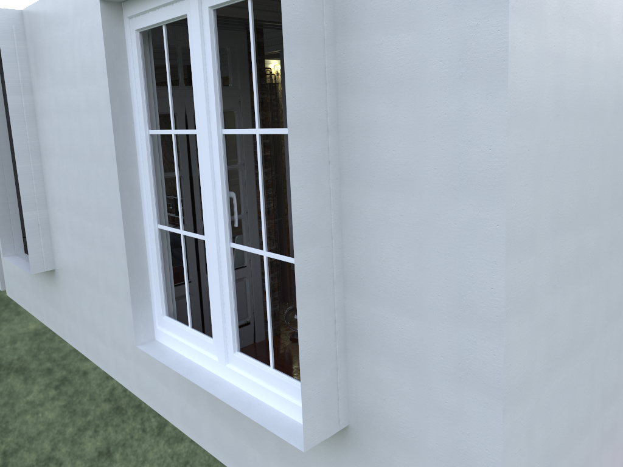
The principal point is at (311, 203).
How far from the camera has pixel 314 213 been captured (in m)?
2.07

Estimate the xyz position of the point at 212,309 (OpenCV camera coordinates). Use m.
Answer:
(-0.51, 0.55, 2.79)

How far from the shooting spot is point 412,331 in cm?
199

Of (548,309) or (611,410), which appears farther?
(611,410)

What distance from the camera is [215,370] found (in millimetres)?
2837

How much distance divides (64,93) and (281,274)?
7.70 feet

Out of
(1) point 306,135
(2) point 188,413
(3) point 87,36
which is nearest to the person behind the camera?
(1) point 306,135

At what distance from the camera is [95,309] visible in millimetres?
4392

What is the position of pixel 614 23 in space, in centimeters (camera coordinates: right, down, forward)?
(119, -71, 213)

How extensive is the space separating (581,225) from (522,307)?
52 centimetres

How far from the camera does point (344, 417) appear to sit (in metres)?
2.30

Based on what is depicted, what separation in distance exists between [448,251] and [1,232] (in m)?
5.21

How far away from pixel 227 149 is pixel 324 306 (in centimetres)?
258

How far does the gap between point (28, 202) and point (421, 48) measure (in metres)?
4.22

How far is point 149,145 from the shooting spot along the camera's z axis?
307cm

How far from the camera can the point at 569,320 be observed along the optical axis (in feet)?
6.86

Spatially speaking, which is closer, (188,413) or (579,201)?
(579,201)

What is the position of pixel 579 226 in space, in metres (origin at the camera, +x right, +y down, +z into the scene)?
(1.03, 0.09, 2.07)

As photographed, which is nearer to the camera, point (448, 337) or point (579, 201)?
point (448, 337)

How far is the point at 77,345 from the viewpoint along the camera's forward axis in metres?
4.87

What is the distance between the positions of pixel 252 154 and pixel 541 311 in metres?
3.12

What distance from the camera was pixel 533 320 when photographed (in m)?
1.86

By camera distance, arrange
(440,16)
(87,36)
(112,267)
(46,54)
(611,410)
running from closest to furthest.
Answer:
(440,16) → (611,410) → (87,36) → (112,267) → (46,54)
